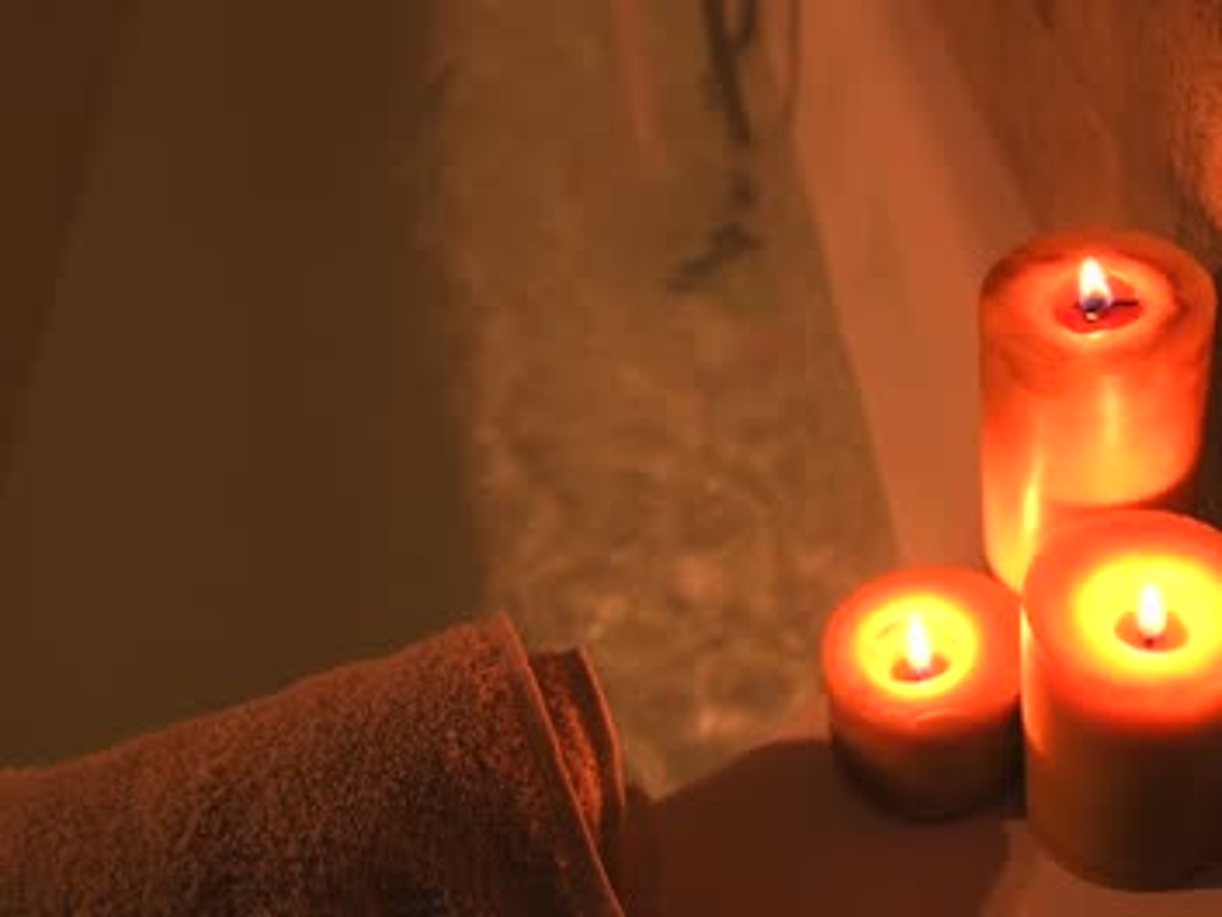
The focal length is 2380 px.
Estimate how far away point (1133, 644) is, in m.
0.702
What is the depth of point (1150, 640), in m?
0.698
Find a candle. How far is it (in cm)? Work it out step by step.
Location: (1136, 692)
Endpoints: (1126, 884), (1147, 512)
Size in the image = sqrt((1147 - 1126)^2 + (884 - 512)^2) = 373 px
Real size: about 11.0 cm
Depth = focal length * real size / size in the image = 2380 * 11.0 / 373 = 70.2 cm
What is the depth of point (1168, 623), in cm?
70.4
